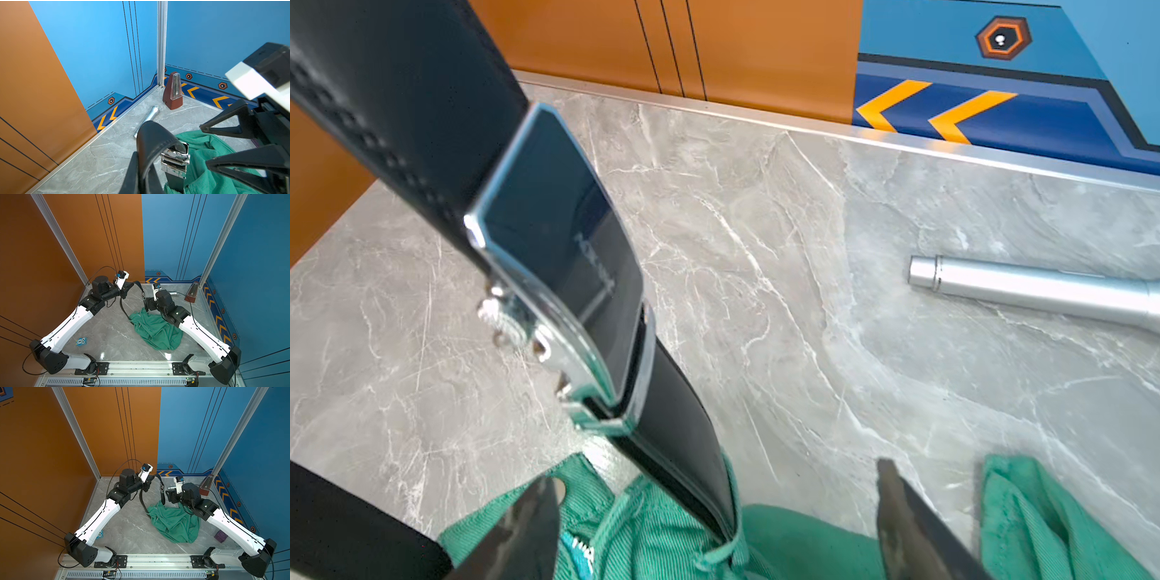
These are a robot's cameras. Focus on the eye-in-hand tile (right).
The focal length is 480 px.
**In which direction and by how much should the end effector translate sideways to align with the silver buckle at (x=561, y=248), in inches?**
Left 1.3 inches

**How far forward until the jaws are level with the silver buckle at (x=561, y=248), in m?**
0.026 metres

